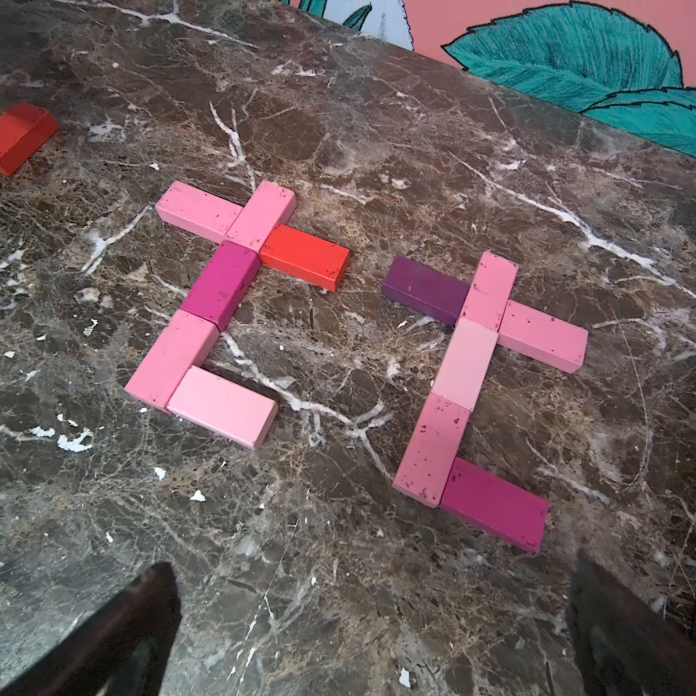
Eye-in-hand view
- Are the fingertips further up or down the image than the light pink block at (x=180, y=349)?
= down
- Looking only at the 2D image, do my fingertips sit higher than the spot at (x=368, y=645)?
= yes
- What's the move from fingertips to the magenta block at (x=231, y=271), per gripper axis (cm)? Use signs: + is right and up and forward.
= (-10.2, 1.4, 21.2)
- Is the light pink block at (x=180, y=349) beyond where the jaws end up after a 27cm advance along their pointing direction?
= no
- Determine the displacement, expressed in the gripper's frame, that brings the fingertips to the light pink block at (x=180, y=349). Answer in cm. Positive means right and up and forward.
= (-12.6, -2.1, 16.6)
